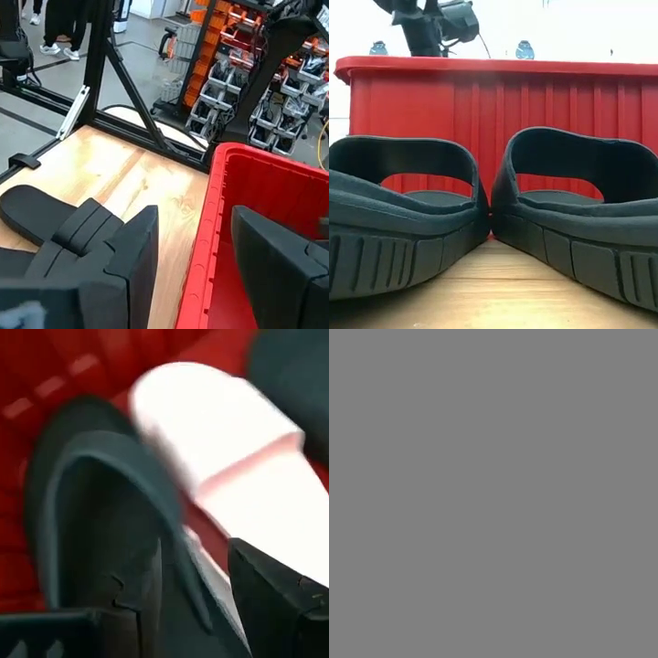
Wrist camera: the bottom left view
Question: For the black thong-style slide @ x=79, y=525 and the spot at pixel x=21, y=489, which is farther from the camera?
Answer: the spot at pixel x=21, y=489

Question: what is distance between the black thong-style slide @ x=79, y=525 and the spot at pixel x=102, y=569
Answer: 33 millimetres

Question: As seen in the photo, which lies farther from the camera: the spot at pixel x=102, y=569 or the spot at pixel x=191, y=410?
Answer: the spot at pixel x=191, y=410

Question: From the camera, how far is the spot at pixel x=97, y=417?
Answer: 239 millimetres

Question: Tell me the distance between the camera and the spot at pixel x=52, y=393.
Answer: 242 millimetres

